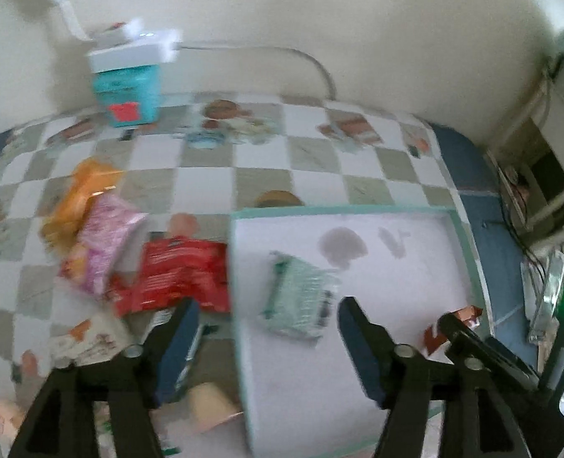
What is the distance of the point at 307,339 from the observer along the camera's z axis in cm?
21.6

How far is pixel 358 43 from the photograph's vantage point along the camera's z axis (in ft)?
0.951

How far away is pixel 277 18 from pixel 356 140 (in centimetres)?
20.7

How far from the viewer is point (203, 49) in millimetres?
277

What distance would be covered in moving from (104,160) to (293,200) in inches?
9.67

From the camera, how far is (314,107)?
0.357 meters

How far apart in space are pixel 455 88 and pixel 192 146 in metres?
0.481

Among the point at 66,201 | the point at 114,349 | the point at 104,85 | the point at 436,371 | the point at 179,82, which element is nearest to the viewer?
the point at 436,371

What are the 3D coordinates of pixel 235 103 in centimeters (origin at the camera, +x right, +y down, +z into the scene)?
(-6.6, -18.4, 33.6)

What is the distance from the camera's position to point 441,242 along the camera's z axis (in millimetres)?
294

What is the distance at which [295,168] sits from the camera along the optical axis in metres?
0.302

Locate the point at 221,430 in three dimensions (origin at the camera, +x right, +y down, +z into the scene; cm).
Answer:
(-5.0, 17.6, 16.7)

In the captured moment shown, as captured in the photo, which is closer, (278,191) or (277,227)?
(277,227)

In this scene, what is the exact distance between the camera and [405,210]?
0.278 metres

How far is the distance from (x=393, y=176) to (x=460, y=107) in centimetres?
29.1

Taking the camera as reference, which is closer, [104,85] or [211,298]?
[211,298]

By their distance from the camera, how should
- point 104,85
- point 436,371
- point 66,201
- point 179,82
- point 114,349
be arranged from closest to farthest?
point 436,371, point 114,349, point 66,201, point 104,85, point 179,82

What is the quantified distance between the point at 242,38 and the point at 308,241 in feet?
0.925

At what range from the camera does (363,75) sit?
344mm

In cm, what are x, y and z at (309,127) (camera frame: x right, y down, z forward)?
(4.0, -14.2, 33.9)

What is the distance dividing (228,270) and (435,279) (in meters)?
0.241

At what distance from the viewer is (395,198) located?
314mm

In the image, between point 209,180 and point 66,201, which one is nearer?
point 66,201
